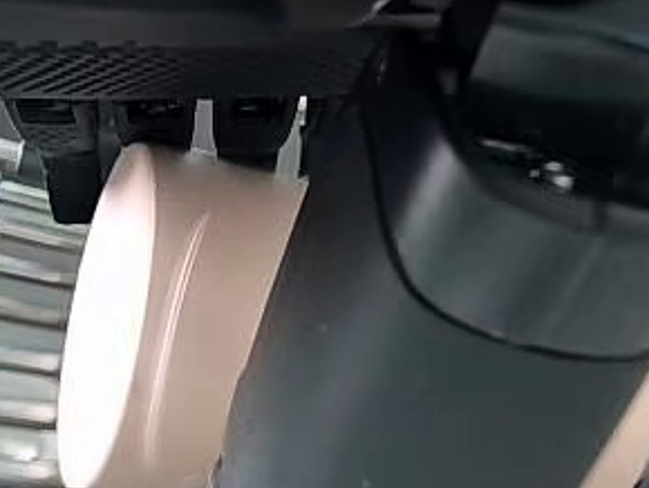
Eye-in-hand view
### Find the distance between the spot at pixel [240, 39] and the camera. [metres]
~0.065 metres

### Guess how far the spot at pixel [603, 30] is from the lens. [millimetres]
~69 millimetres

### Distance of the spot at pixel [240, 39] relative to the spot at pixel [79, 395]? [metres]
~0.108 metres

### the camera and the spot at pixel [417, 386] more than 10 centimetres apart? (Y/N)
N

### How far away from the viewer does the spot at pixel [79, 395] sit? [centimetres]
~14.6 centimetres

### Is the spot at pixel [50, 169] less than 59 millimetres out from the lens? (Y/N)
N

